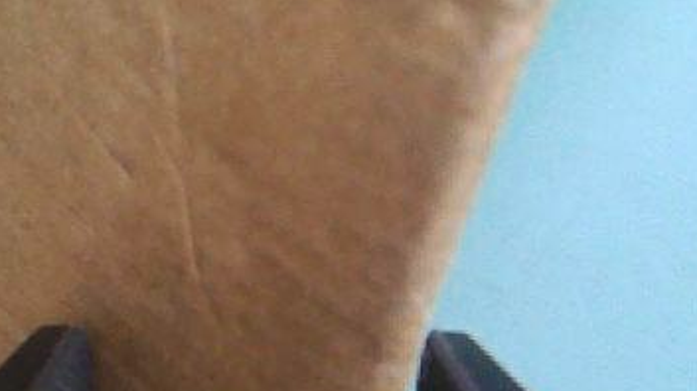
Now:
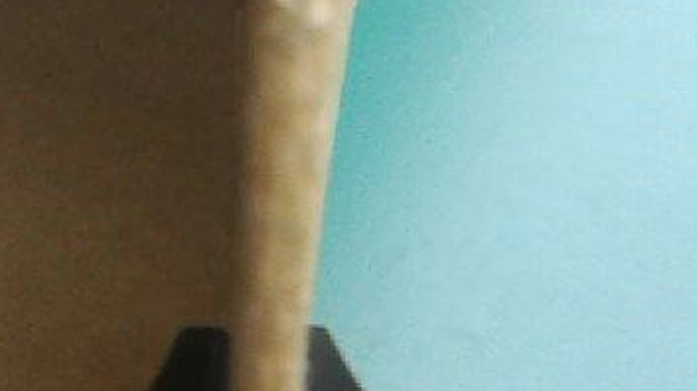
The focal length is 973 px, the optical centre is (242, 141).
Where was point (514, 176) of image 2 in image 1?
[557, 155]
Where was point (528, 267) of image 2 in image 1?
[562, 238]
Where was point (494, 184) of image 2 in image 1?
[538, 160]
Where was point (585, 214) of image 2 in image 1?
[620, 195]
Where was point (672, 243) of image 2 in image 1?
out of view
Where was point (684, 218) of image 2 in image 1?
out of view
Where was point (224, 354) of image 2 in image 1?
on the gripper
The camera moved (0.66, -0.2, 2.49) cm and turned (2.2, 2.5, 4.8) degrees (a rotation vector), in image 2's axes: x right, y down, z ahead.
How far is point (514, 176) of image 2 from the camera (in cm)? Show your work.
Match in image 1: (557, 155)
Lens distortion: small
Without the rotation = (557, 155) rotated by (-2.2, -2.5, -4.8) degrees = (513, 168)
Parallax in y = 168 − 176 = -8 px, too small to triangulate
Depth by eye ≈ 27.5 cm
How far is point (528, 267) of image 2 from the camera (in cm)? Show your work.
Match in image 1: (562, 238)
Lens distortion: small
Without the rotation = (562, 238) rotated by (-2.2, -2.5, -4.8) degrees = (525, 249)
Parallax in y = 249 − 267 = -18 px
Pixels from centre = 249 − 141 = 108 px
Depth = (focal length × move down − pixels from centre × move ahead) ÷ parallax = (973 × (-0.2) − 108 × 2.49) ÷ (-18) = (-194.6 − 268.92) ÷ (-18) = -463.52 ÷ (-18) = 25.8 cm
